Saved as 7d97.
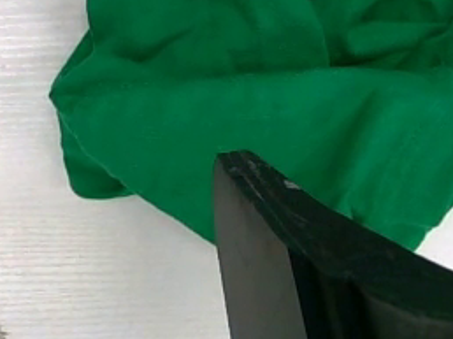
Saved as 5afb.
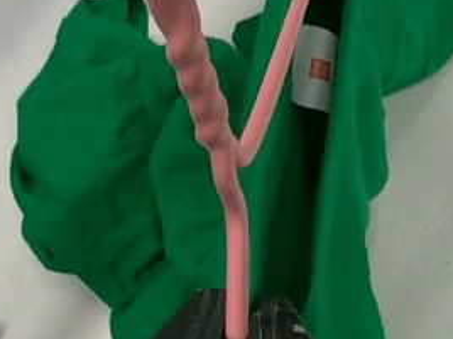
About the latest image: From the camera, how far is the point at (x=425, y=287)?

39.3 cm, roughly.

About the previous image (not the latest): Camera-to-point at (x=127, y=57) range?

It's roughly 27.0 cm from the lens.

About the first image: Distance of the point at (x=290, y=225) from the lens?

Somewhere near 10.1 cm.

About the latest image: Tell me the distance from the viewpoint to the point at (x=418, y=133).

I'd say 42.7 cm.

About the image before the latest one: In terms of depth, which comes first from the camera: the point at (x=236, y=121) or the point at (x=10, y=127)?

It's the point at (x=236, y=121).

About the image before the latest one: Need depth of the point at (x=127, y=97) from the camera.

Somewhere near 24.2 cm.

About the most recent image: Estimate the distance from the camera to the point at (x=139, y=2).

I'd say 49.9 cm.

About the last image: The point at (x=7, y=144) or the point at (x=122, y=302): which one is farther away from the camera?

the point at (x=7, y=144)

